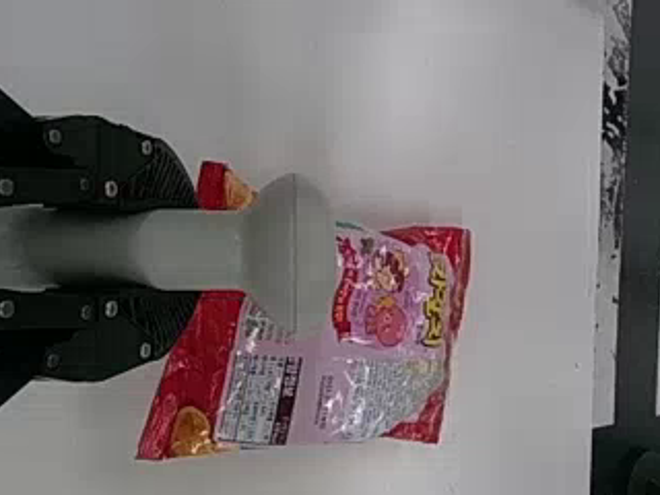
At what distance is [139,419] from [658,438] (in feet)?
7.988

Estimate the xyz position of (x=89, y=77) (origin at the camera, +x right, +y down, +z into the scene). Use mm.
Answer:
(-150, -106, 281)

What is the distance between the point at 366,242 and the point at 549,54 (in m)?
0.347

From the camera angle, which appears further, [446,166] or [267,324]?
[446,166]

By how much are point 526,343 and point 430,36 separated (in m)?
0.321

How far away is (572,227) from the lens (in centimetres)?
49.6

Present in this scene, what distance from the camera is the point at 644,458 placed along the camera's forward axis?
1846 millimetres

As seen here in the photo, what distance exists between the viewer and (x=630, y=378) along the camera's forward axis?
185.5 cm

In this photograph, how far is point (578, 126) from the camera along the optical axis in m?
0.501

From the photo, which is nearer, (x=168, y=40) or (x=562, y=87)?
(x=168, y=40)

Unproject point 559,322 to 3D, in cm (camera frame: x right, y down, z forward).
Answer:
(25.4, 8.3, 48.6)

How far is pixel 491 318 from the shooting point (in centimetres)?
44.0

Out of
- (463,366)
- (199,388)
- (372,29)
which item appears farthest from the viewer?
(463,366)

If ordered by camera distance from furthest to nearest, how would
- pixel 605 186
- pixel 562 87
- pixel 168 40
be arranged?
pixel 605 186, pixel 562 87, pixel 168 40

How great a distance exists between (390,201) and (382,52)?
0.128 meters

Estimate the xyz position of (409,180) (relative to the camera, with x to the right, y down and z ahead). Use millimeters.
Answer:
(70, -59, 394)

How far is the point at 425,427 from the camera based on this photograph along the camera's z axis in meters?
0.363

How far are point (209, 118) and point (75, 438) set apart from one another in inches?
8.75

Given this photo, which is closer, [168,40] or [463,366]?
[168,40]

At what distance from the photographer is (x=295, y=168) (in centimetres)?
34.4

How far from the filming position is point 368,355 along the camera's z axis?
29.1cm

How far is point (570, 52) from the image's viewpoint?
493 mm

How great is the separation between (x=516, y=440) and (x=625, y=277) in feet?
5.727
